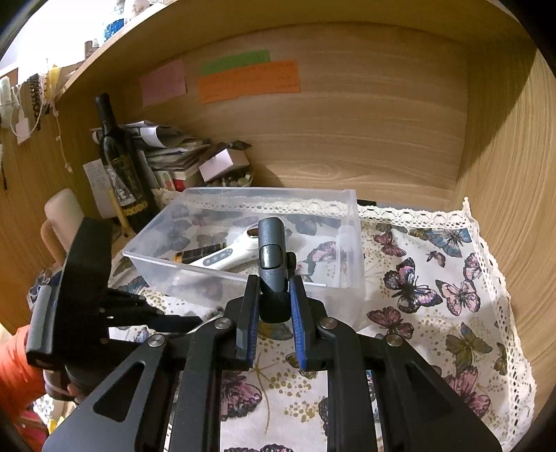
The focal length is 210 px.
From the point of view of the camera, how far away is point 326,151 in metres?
0.369

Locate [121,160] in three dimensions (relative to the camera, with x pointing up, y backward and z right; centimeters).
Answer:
(12.2, -29.2, -26.5)

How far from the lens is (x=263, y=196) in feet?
1.000

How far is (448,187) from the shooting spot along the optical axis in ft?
1.030

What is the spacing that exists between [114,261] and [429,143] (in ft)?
1.998

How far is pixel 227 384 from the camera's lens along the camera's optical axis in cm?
15.7

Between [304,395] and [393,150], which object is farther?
[393,150]

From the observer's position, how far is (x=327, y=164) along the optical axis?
384 millimetres

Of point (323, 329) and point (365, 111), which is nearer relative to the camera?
point (323, 329)

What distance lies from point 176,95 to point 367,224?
0.467m

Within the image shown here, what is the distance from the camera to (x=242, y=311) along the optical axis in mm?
87

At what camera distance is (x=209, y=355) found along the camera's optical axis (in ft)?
0.202

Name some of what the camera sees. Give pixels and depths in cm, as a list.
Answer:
- dark tube (201, 255): 28.5 cm
- wine bottle (120, 167): 29.5 cm

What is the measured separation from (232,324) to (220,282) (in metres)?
0.110

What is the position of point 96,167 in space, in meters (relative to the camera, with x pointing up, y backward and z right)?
(0.142, -0.344, -0.395)

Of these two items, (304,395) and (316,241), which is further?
(316,241)

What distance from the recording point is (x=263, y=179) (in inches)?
17.45

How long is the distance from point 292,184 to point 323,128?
13.2 centimetres
